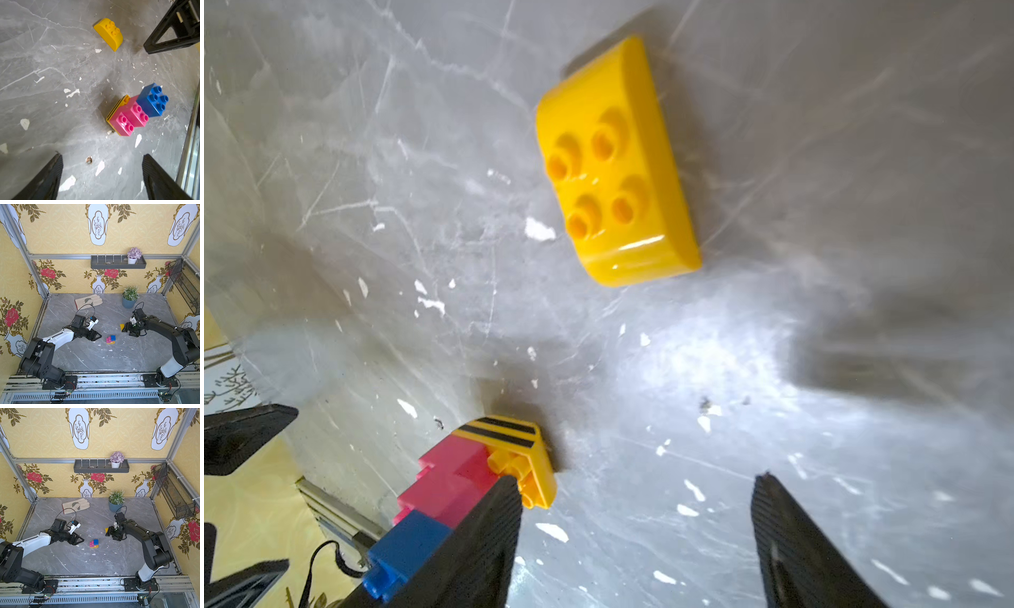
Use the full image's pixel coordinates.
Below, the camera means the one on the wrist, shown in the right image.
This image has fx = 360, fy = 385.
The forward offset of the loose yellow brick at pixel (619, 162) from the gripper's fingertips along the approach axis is 0.04 m.
